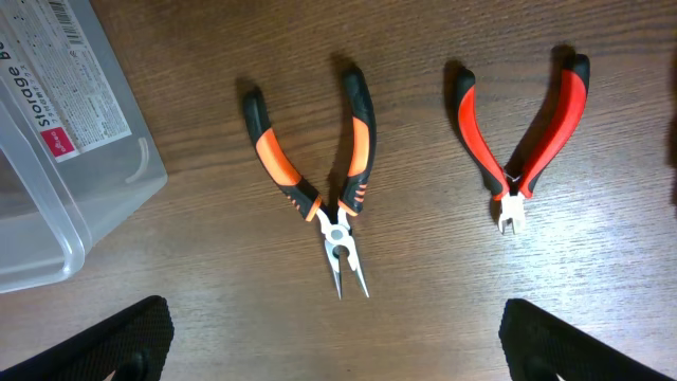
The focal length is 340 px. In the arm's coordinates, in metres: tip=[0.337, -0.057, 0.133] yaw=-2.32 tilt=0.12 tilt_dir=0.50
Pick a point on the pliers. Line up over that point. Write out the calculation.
Pliers: pixel (294, 185)
Spot straight below the gripper: (359, 168)
Gap right in the image ≈ -0.042 m
Gap up in the image ≈ -0.014 m
Image right, in the arm's axes = (cos(yaw), sin(yaw)) = (cos(-2.32), sin(-2.32)) = (-0.681, -0.732)
Image up, in the arm's axes = (-sin(yaw), cos(yaw)) = (0.732, -0.681)
Move = gap right * image right + gap up * image up = -0.042 * (-0.681, -0.732) + (-0.014) * (0.732, -0.681) = (0.018, 0.040) m
New position = tip + move = (0.337, -0.057) + (0.018, 0.040) = (0.355, -0.017) m
Distance to move = sqrt(0.018^2 + 0.040^2) = 0.044 m
Lined up before the move (within 0.02 m)? 0.044 >= 0.02, so no
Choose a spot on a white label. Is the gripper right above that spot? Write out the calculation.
White label: pixel (48, 42)
Spot straight below the gripper: (359, 168)
Gap right in the image ≈ -0.157 m
Gap up in the image ≈ 0.071 m
Image right, in the arm's axes = (cos(yaw), sin(yaw)) = (cos(-2.32), sin(-2.32)) = (-0.681, -0.732)
Image up, in the arm's axes = (-sin(yaw), cos(yaw)) = (0.732, -0.681)
Move = gap right * image right + gap up * image up = -0.157 * (-0.681, -0.732) + 0.071 * (0.732, -0.681) = (0.159, 0.067) m
New position = tip + move = (0.337, -0.057) + (0.159, 0.067) = (0.496, 0.010) m
Distance to move = sqrt(0.159^2 + 0.067^2) = 0.173 m
Lined up (within 0.02 m)? 0.173 >= 0.02, so no
